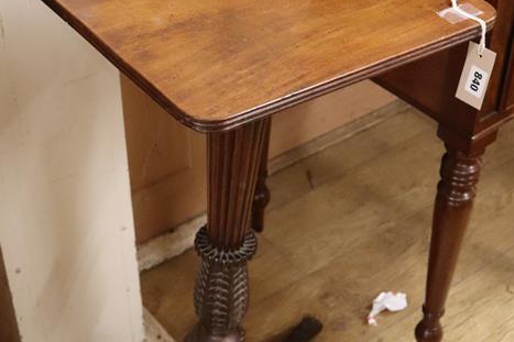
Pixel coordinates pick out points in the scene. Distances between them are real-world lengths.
**Please compute the straight-line distance between point [285, 337] and point [232, 291]. Answer in a sentence.**
They're about 1.2 feet apart.

**How much more depth does point [285, 337] have than the white paper auction tag at [476, 75]? Tell me briefly.**
by 1.6 feet

**More than 3 feet between the camera and point [36, 272]? Reply YES or NO.**
YES

